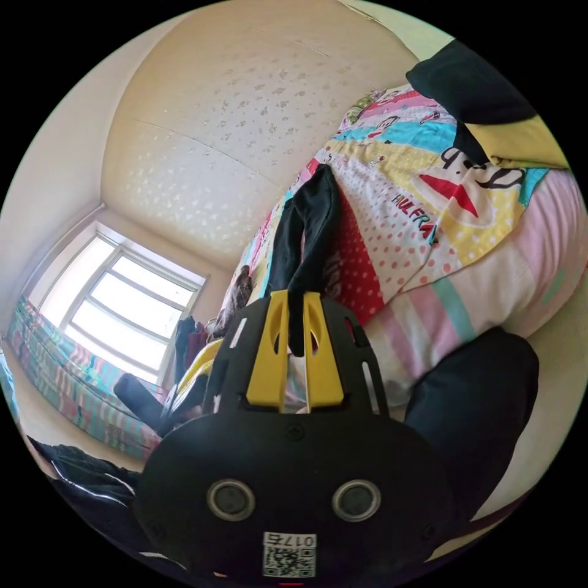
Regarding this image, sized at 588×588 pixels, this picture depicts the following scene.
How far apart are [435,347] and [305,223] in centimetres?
54.6

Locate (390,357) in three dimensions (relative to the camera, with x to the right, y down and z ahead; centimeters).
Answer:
(11.4, 6.7, 17.5)

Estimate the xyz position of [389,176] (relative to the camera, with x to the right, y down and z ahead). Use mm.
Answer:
(210, -265, 278)

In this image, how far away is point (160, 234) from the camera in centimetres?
189.9

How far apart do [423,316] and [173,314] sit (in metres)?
2.297

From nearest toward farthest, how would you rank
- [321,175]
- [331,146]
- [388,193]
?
[388,193]
[321,175]
[331,146]

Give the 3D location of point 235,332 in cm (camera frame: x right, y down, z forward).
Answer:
(-2.9, 1.7, 8.4)

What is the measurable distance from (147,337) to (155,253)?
107.5 centimetres

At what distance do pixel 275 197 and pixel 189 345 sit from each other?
61.69 inches

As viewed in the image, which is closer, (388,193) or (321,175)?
(388,193)

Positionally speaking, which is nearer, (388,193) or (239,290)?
(388,193)

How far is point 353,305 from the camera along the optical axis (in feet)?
0.743

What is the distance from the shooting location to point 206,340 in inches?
30.80

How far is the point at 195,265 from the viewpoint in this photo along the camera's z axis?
2052 mm

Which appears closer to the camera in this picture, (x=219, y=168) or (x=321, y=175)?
(x=321, y=175)

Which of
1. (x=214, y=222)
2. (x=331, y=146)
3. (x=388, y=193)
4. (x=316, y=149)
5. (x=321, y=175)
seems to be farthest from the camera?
(x=214, y=222)

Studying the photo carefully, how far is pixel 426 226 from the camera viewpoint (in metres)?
0.159

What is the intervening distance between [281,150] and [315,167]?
1.691 feet

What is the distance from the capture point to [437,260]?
141mm

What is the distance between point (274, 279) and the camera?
555 mm

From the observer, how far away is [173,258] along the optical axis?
189.9 centimetres

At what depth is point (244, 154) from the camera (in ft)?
4.064

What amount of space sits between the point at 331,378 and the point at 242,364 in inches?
1.52
